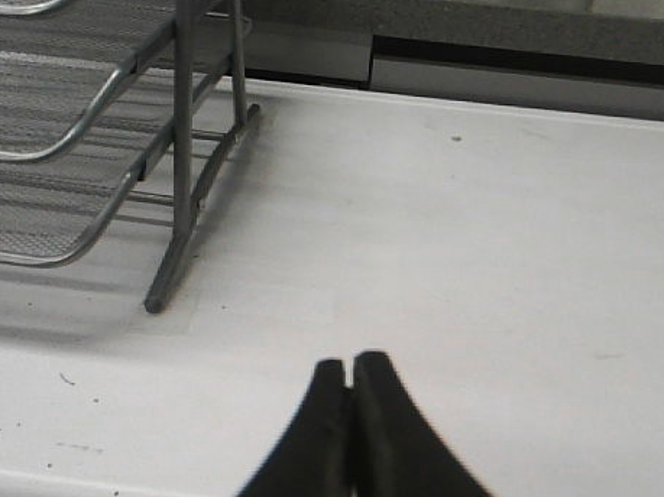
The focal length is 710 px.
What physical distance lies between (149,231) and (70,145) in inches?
5.67

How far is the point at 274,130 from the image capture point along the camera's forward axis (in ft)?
1.938

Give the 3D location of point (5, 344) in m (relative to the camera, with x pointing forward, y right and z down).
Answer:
(0.362, -0.162, 0.047)

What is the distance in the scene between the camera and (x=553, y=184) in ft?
1.799

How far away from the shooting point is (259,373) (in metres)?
0.358

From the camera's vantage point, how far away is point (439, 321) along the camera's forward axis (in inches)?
15.79

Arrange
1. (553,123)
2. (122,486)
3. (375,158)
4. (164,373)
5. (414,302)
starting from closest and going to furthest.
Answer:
(122,486), (164,373), (414,302), (375,158), (553,123)

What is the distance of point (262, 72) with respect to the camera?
2.268 feet

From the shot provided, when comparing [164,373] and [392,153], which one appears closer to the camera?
[164,373]

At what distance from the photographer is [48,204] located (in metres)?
0.461

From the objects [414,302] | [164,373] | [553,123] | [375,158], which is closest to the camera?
[164,373]

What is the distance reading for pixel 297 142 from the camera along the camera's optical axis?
0.576 meters

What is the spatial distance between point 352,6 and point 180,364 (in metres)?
0.407

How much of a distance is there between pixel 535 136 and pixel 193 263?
34.0cm

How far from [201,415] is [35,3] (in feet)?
0.632

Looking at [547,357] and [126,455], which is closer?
[126,455]

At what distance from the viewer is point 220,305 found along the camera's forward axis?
0.399 m

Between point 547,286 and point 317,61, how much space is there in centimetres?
34.8

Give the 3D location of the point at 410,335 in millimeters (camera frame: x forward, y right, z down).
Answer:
(389, 43, 47)

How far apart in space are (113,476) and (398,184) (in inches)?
11.95

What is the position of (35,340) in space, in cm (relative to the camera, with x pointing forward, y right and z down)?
(36.6, -14.9, 4.6)

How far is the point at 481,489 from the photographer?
0.246ft

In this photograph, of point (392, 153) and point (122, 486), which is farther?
point (392, 153)
